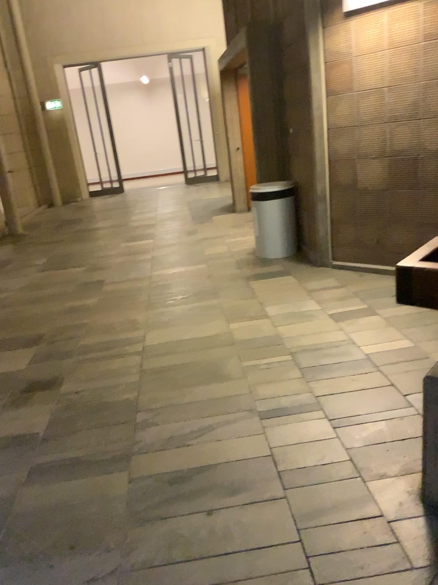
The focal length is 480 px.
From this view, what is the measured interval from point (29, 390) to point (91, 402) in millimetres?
454

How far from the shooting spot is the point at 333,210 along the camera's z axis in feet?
13.8

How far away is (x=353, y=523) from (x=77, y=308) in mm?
2987

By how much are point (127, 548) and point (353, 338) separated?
1.84 metres

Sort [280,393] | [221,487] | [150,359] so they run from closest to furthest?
[221,487] < [280,393] < [150,359]

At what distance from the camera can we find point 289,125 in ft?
15.7

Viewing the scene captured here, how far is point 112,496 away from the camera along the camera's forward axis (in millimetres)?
1904

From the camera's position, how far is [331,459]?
196 cm

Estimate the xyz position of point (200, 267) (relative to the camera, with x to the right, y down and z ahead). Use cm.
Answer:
(-17, -19, 482)

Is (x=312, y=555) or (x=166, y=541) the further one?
(x=166, y=541)

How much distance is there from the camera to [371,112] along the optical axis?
147 inches

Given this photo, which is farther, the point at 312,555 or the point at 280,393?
the point at 280,393

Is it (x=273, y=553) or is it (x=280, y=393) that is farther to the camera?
(x=280, y=393)

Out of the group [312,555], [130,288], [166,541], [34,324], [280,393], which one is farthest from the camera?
[130,288]

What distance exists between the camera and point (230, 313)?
3602 millimetres

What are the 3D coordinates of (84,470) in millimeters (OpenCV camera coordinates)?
(-571, 789, 2072)

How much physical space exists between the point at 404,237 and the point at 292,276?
3.18 ft

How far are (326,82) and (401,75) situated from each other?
0.61m

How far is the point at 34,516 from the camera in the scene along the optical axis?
6.04 ft

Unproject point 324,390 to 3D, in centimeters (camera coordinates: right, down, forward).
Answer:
(54, 53, 246)

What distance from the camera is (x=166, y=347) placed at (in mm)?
3174

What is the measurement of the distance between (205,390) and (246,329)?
0.79 meters

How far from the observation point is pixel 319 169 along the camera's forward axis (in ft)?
13.6
